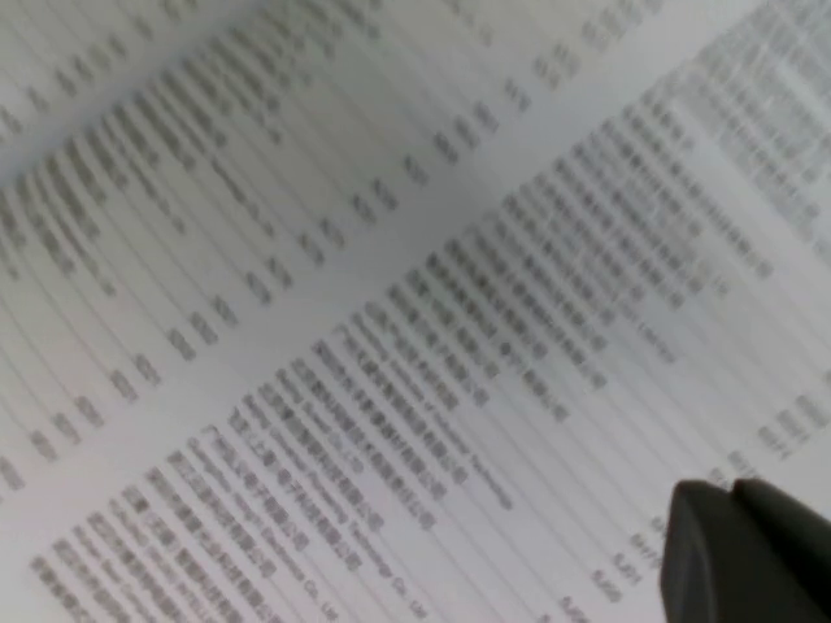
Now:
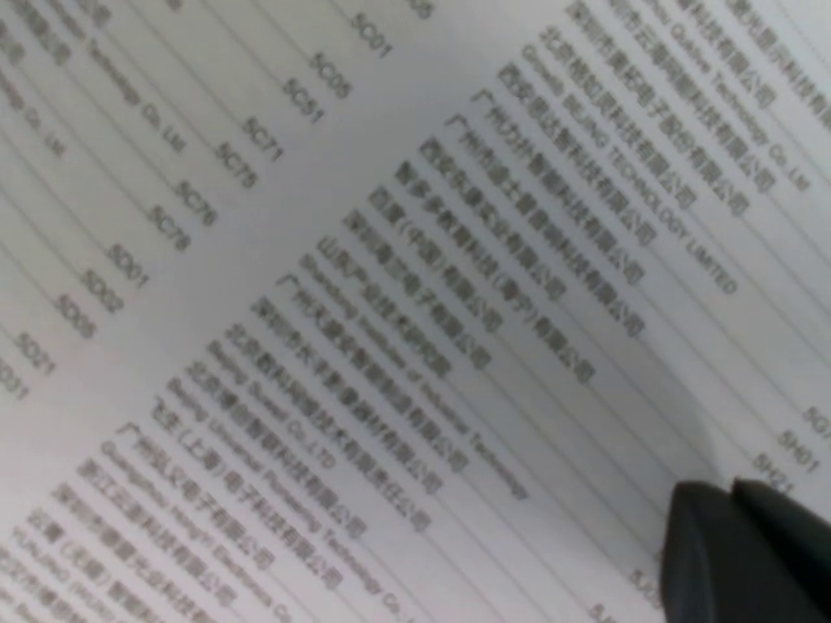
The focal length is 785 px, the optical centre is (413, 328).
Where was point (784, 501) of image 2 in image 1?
on the gripper
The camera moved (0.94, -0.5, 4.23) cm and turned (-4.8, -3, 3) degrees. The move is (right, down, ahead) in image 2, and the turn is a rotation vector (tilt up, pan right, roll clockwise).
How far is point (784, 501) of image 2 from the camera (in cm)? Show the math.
Match in image 1: it moves with the camera, so can't triangulate
Estimated depth: about 10.7 cm
